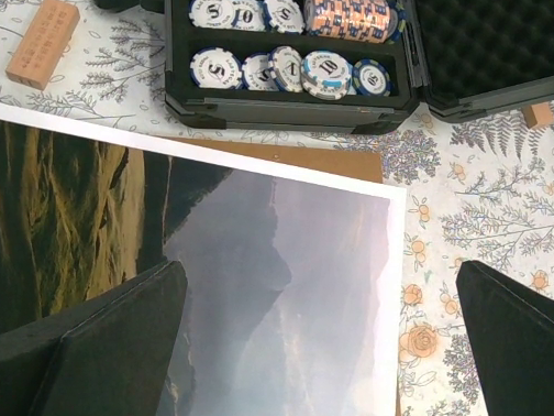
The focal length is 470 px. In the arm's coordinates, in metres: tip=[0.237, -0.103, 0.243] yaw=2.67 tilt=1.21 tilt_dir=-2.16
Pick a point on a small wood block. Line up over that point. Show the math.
Small wood block: at (45, 41)
Going straight down, the gripper lands at: (235, 322)
Offset right in the image ≈ -0.163 m
Offset up in the image ≈ 0.205 m
Image right, in the arm's axes = (cos(yaw), sin(yaw)) = (cos(2.67), sin(2.67)) = (-0.891, 0.454)
Image up, in the arm's axes = (-sin(yaw), cos(yaw)) = (-0.454, -0.891)
Move = offset right * image right + offset up * image up = -0.163 * (-0.891, 0.454) + 0.205 * (-0.454, -0.891) = (0.052, -0.257) m
New position = tip + move = (0.237, -0.103) + (0.052, -0.257) = (0.289, -0.360) m
Distance to move = sqrt(0.052^2 + (-0.257)^2) = 0.262 m
Lined up to begin with (within 0.02 m)? 0.262 >= 0.02, so no
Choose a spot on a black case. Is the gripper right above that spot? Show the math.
Black case: at (553, 17)
Going straight down, the gripper lands at: (235, 322)
Offset right in the image ≈ 0.232 m
Offset up in the image ≈ 0.246 m
Image right, in the arm's axes = (cos(yaw), sin(yaw)) = (cos(2.67), sin(2.67)) = (-0.891, 0.454)
Image up, in the arm's axes = (-sin(yaw), cos(yaw)) = (-0.454, -0.891)
Move = offset right * image right + offset up * image up = 0.232 * (-0.891, 0.454) + 0.246 * (-0.454, -0.891) = (-0.318, -0.114) m
New position = tip + move = (0.237, -0.103) + (-0.318, -0.114) = (-0.081, -0.217) m
Distance to move = sqrt((-0.318)^2 + (-0.114)^2) = 0.338 m
Lined up (within 0.02 m)? 0.338 >= 0.02, so no
